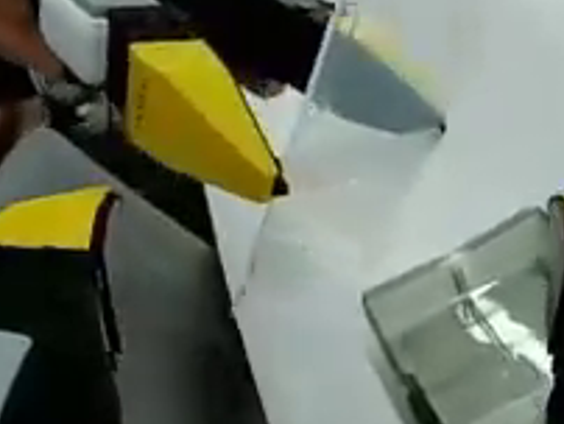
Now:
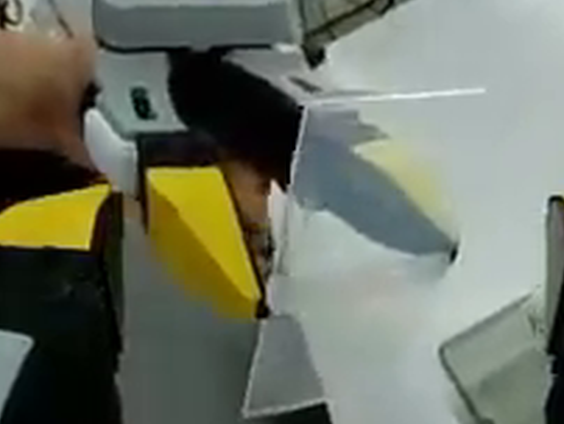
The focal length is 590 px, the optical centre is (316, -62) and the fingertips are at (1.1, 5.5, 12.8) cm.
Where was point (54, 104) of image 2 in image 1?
out of view
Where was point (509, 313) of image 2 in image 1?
[431, 268]
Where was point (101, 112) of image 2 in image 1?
out of view
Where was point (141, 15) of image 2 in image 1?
out of view
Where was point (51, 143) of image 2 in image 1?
out of view
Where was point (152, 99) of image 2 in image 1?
out of view
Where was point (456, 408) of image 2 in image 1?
[376, 360]
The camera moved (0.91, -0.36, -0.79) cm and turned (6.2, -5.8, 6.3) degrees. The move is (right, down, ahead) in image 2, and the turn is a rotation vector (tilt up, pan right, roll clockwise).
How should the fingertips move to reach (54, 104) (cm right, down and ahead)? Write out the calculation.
Same point in image 1: out of view, so can't triangulate
Depth by eye ≈ 26.2 cm
Right of the camera ≈ -12.9 cm
Down from the camera ≈ 8.2 cm
From the fingertips = (right, down, depth) − fingertips = (-12.9, 8.2, 26.2) − (1.1, 5.5, 12.8) = (-14.0, 2.7, 13.4) cm
Between the fingers? no
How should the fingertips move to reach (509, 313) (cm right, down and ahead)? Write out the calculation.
Same point in image 1: (431, 268)
Lens distortion: too large to triangulate
Depth by eye ≈ 26.5 cm
Right of the camera ≈ 10.7 cm
Down from the camera ≈ 20.8 cm
From the fingertips = (right, down, depth) − fingertips = (10.7, 20.8, 26.5) − (1.1, 5.5, 12.8) = (9.6, 15.3, 13.7) cm
Between the fingers? no
